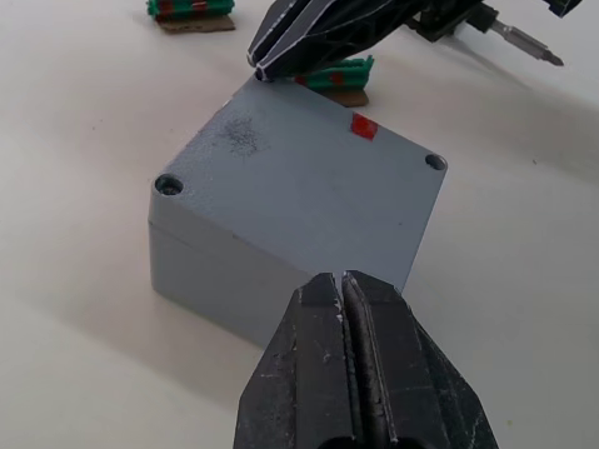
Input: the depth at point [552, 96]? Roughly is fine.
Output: 33 centimeters.
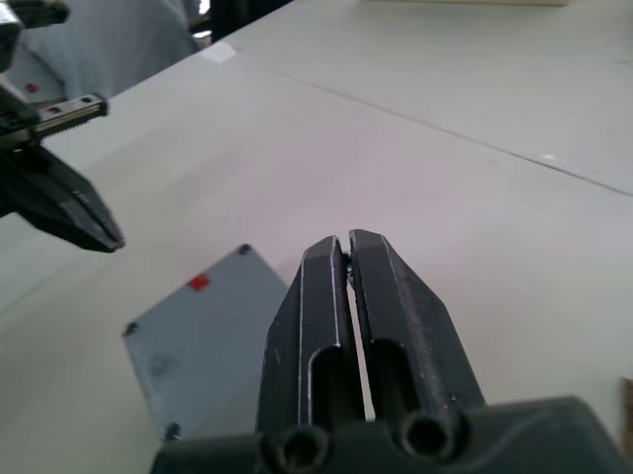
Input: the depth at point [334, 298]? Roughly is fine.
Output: 7 centimeters.
